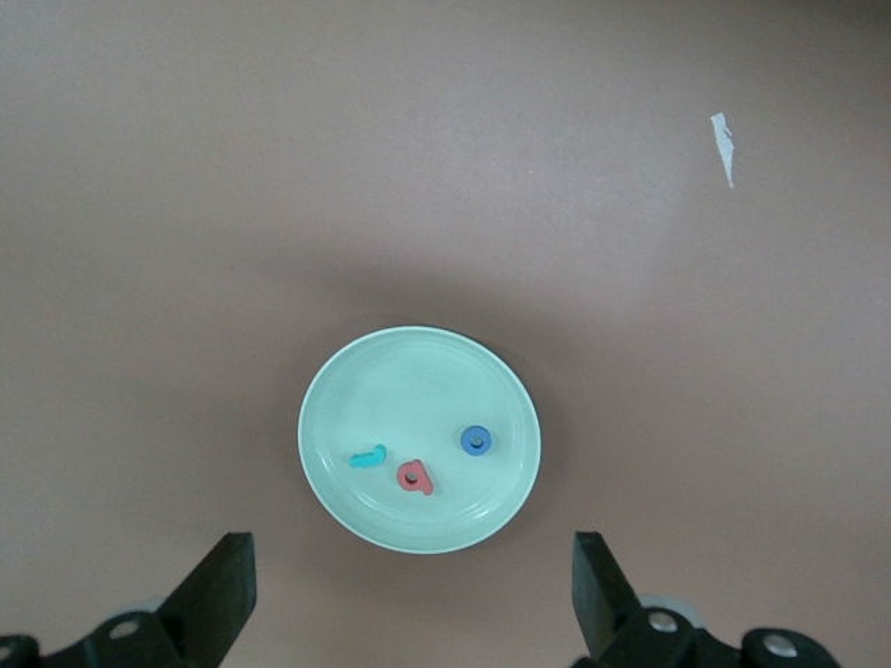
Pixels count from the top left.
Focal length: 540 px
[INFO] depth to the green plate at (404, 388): 45.2 centimeters
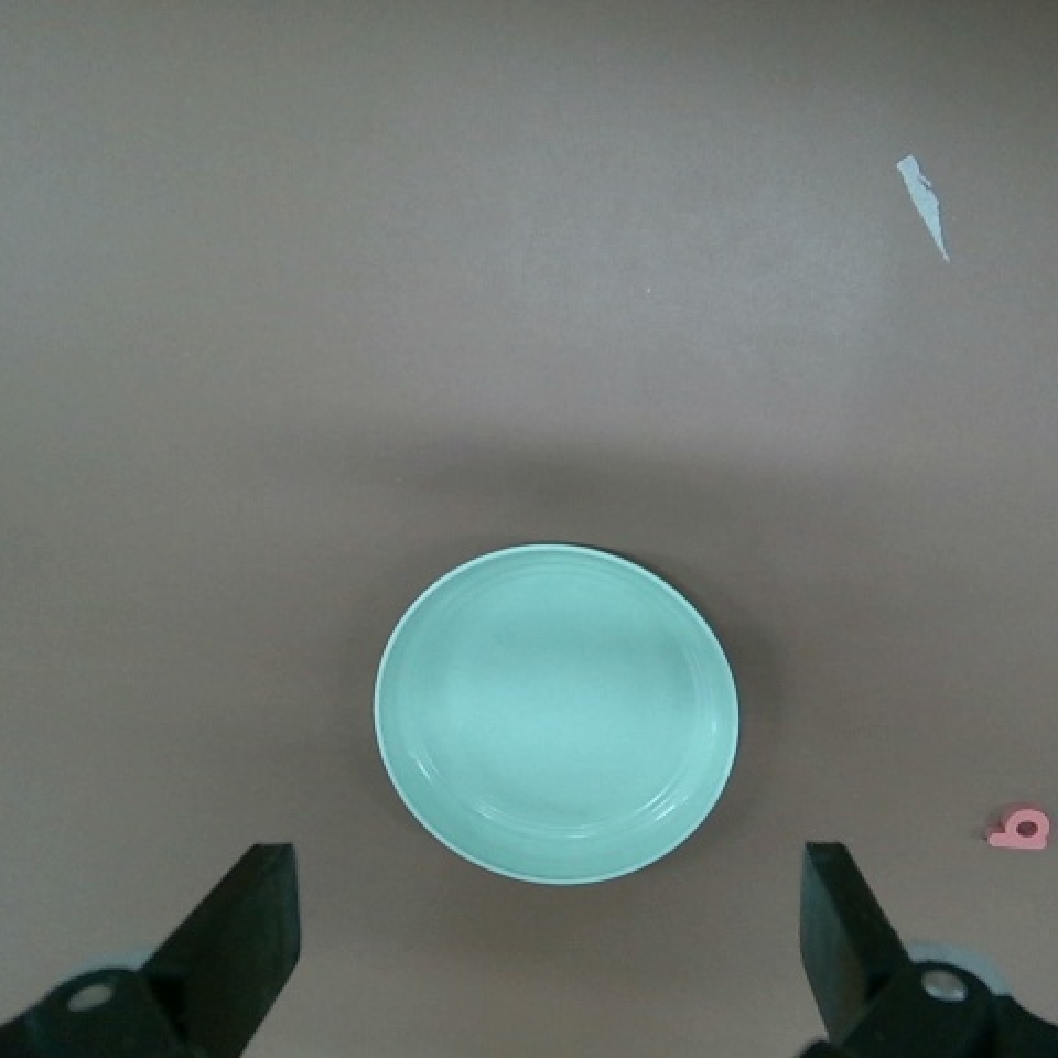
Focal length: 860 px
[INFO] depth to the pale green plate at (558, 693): 48.3 centimeters
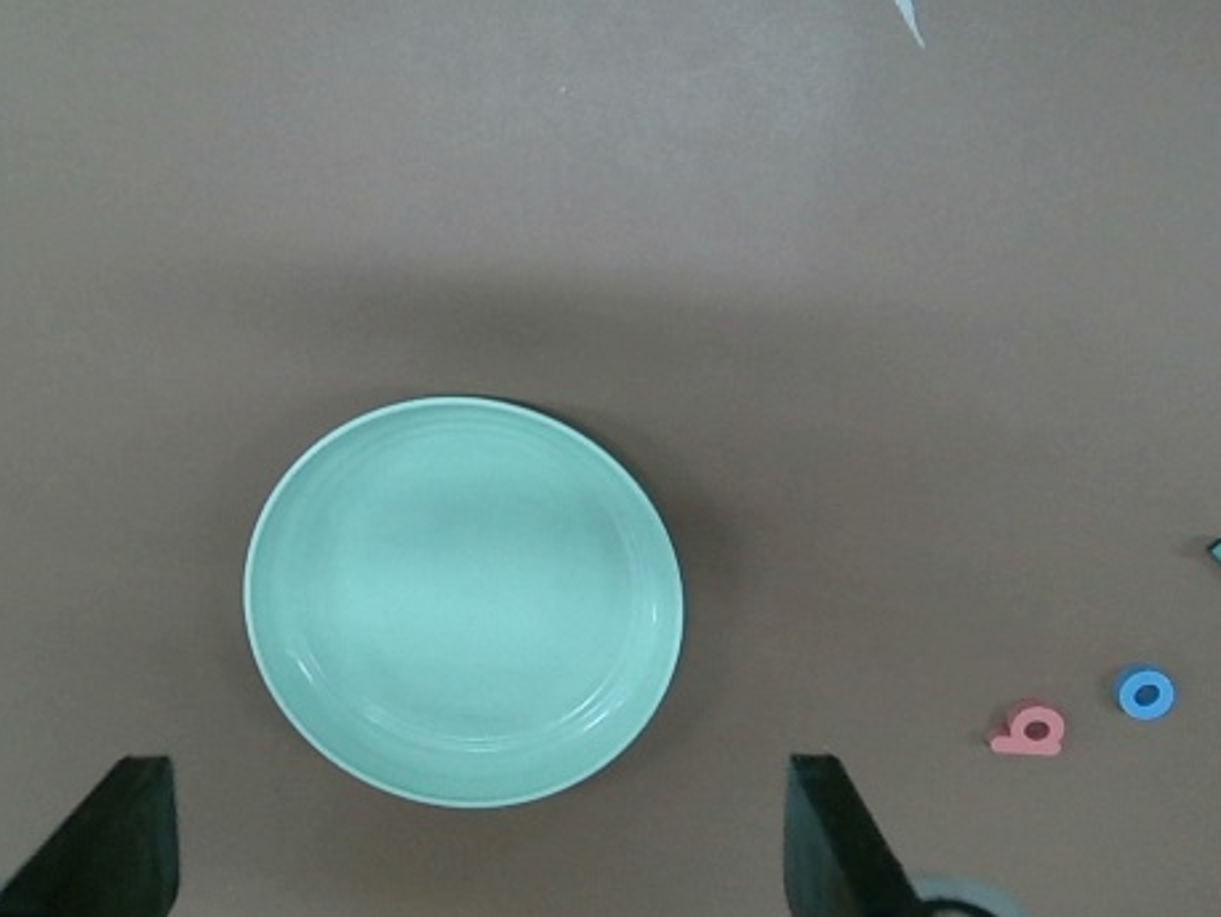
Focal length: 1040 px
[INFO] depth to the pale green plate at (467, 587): 48.4 centimeters
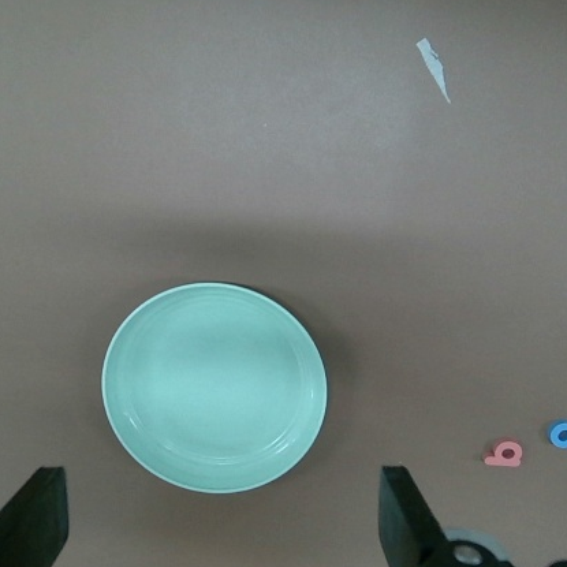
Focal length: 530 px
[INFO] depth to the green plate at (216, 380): 48.5 centimeters
